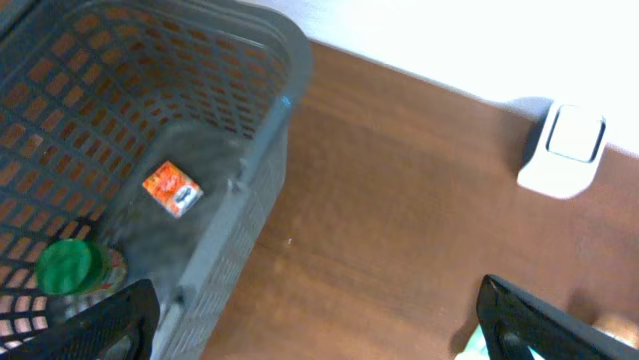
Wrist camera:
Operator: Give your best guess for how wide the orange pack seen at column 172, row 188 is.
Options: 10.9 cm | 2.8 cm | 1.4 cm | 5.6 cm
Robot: 5.6 cm
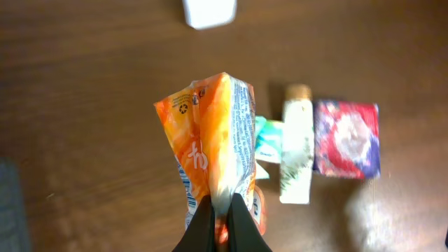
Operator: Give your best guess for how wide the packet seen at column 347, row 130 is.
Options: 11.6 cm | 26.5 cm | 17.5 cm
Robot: 11.6 cm
